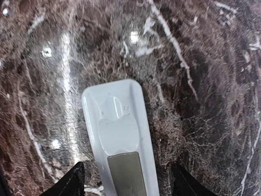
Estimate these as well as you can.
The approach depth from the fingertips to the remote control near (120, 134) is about 0.017m.
